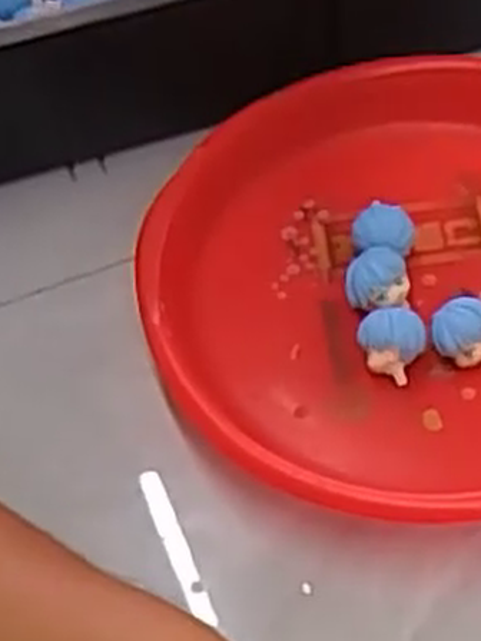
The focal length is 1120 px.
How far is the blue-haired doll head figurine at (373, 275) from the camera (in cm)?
49.2
